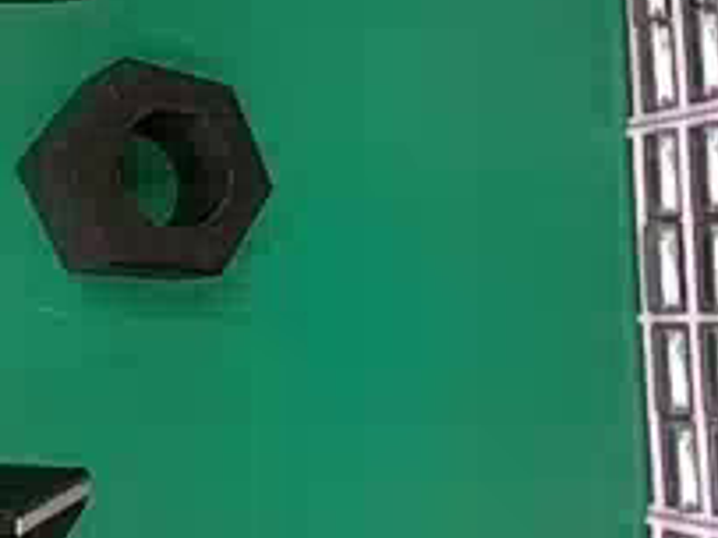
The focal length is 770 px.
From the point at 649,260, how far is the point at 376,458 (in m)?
0.313

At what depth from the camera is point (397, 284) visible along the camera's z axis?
469 millimetres

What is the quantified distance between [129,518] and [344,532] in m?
0.126

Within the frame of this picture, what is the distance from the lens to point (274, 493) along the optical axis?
409 millimetres

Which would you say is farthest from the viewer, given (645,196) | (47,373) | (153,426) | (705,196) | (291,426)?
(645,196)

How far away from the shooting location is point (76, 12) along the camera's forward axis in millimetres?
354

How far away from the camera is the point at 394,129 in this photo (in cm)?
47.2

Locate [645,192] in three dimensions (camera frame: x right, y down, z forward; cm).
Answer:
(24.4, -6.5, 62.7)

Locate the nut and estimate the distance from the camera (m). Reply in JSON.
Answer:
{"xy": [93, 196], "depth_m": 0.308}

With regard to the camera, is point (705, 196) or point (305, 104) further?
point (705, 196)

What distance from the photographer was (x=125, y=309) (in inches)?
14.34

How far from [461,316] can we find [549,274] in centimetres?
10.1

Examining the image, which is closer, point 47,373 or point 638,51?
point 47,373

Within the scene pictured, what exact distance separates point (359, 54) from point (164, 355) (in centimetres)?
20.9

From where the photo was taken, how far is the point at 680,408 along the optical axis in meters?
0.605

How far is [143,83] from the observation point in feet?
1.048

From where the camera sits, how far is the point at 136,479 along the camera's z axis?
1.196ft

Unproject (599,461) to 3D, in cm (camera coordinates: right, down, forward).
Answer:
(18.9, 15.1, 59.0)
